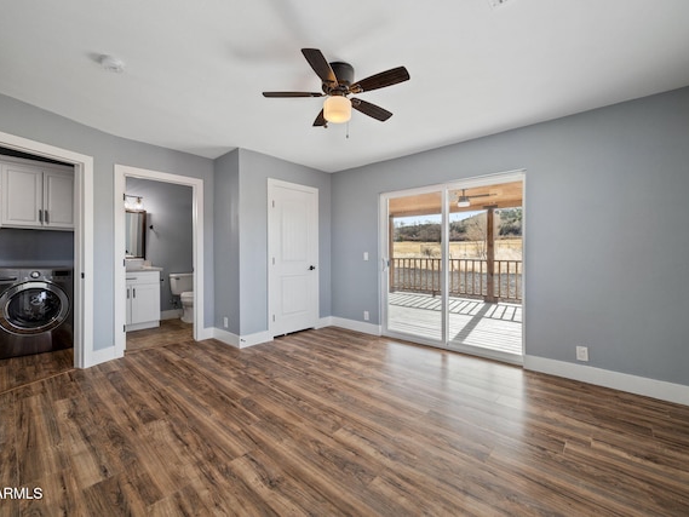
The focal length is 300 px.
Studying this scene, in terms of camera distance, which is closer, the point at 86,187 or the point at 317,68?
the point at 317,68

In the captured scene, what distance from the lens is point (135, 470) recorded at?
1647 millimetres

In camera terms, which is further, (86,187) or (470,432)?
(86,187)

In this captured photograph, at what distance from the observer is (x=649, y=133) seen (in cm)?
253

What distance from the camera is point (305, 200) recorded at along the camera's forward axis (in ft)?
15.1

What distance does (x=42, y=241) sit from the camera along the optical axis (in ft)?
12.8

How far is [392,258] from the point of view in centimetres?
441

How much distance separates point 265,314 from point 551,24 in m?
3.85

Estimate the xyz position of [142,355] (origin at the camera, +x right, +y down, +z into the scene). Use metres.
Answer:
(-2.32, 1.11, 3.47)

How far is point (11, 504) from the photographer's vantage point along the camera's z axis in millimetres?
1406

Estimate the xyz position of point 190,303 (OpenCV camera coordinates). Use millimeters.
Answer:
(-2465, 718, 4852)

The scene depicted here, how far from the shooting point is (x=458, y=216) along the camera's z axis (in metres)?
3.75

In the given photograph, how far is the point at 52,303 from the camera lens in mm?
3555

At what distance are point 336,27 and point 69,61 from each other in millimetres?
1851

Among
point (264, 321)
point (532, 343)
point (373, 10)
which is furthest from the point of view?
point (264, 321)

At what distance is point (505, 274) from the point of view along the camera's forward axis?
144 inches

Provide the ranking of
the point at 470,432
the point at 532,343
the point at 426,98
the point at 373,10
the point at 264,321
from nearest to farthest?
the point at 373,10 → the point at 470,432 → the point at 426,98 → the point at 532,343 → the point at 264,321

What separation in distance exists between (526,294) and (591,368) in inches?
32.3

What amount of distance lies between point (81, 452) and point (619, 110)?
186 inches

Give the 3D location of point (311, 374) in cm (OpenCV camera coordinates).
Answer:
(-32, 114, 297)

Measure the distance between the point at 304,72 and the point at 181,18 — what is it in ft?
2.66

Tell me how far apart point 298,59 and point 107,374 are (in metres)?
3.29

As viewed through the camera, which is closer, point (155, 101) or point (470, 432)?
point (470, 432)
